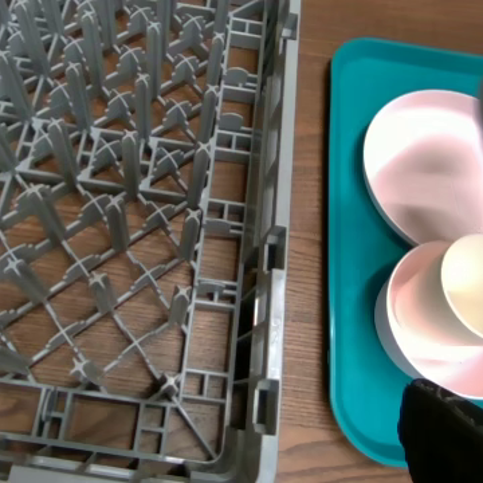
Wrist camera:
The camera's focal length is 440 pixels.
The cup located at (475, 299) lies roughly 27.2 centimetres from the fingertips.
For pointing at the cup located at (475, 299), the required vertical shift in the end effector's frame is down.
